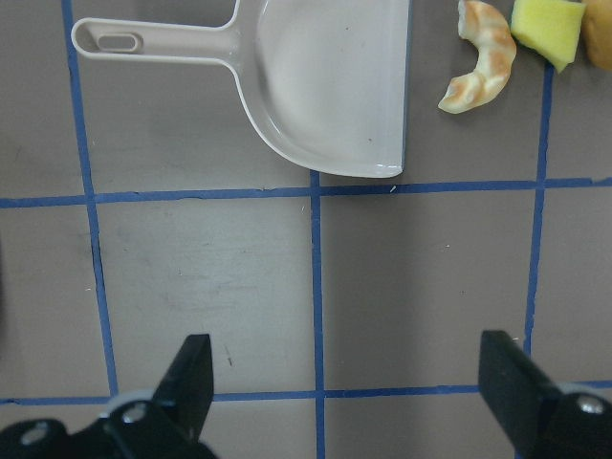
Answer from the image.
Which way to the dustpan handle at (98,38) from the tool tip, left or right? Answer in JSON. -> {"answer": "left"}
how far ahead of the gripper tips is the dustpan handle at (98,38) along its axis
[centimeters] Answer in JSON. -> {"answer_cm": 24.5}
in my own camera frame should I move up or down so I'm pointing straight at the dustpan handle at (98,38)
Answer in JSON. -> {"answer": "up"}
